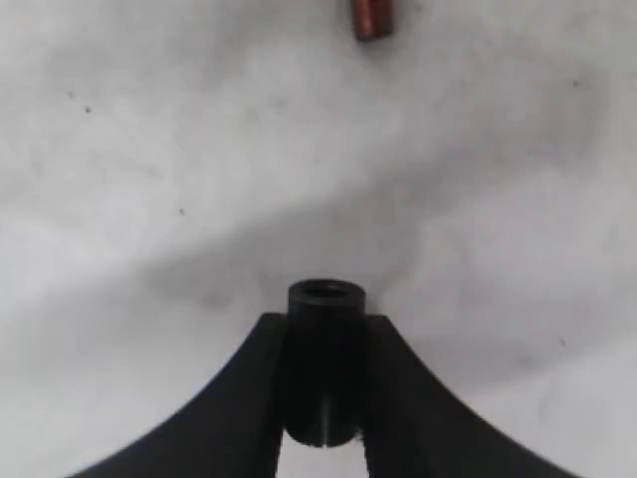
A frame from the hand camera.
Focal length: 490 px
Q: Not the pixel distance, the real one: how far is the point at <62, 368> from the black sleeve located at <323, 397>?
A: 7.4 cm
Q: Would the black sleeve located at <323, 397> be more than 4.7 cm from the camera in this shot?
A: yes
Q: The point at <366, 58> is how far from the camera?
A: 12.1 cm
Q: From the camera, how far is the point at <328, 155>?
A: 12.6 cm
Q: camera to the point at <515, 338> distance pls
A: 14.3 cm
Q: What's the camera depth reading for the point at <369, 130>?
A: 12.5 cm
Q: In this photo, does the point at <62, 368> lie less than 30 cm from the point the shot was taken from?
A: yes
